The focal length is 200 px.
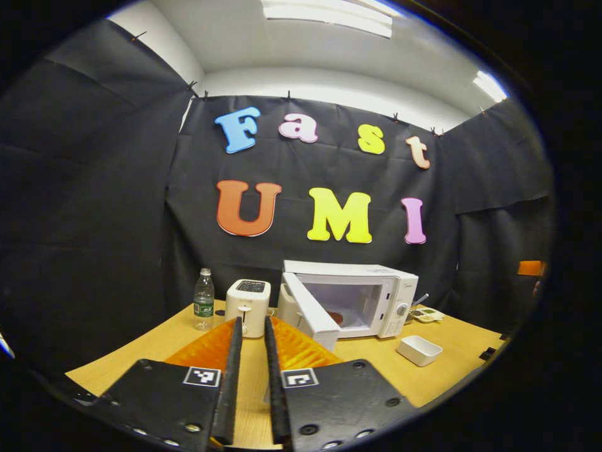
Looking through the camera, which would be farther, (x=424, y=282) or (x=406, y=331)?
(x=424, y=282)

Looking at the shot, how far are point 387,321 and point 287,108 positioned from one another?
4.171 ft

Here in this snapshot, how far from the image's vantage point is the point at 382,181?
3.437 ft

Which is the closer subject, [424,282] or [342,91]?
[424,282]

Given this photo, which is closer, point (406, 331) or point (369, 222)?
point (406, 331)

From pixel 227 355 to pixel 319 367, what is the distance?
0.048 meters

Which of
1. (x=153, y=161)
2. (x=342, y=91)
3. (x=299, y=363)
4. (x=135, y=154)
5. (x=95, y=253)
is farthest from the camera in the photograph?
(x=342, y=91)

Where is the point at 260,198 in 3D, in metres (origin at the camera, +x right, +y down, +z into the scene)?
(-0.188, -0.151, 0.923)

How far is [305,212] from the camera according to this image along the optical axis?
959mm

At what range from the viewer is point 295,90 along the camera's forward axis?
1.080 m

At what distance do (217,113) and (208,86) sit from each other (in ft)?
1.325

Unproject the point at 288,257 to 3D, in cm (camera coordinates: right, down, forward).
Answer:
(-5.3, 16.5, 90.9)

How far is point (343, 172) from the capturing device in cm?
102.3

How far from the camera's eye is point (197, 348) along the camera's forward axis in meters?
0.080

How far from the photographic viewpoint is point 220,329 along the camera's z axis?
112mm

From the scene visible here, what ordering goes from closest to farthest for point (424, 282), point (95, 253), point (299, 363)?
point (299, 363), point (95, 253), point (424, 282)

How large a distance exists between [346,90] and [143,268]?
1802 mm

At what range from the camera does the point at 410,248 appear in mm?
996

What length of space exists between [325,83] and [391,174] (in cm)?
92.4

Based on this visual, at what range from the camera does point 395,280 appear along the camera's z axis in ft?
1.669

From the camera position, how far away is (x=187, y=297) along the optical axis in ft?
2.616

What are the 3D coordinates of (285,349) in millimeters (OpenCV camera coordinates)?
(-5, 76, 91)

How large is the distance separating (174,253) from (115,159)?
562mm
